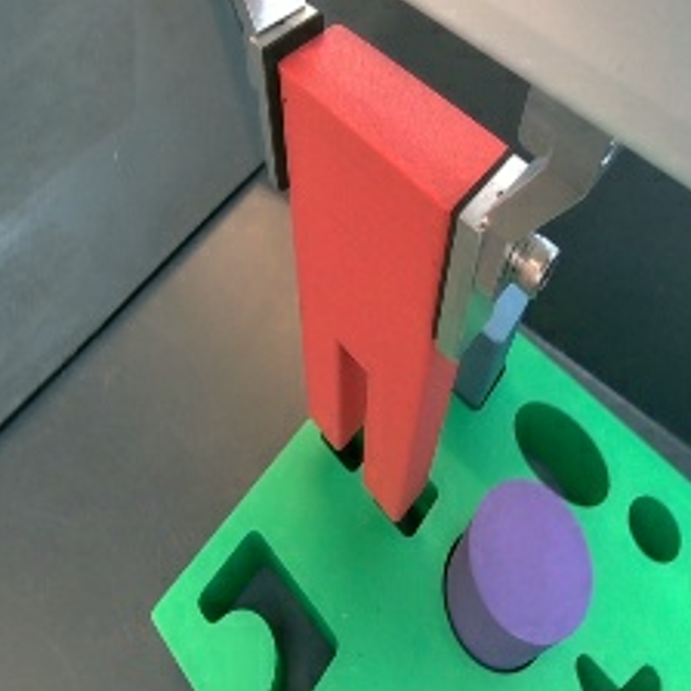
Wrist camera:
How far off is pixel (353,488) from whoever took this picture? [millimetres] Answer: around 258 millimetres
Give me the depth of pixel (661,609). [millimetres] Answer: around 235 millimetres
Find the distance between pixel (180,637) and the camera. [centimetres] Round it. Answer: around 23 centimetres
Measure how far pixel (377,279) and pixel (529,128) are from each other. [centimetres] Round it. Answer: around 6 centimetres
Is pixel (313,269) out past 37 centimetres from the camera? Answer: no
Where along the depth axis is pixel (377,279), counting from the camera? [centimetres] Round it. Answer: around 14 centimetres
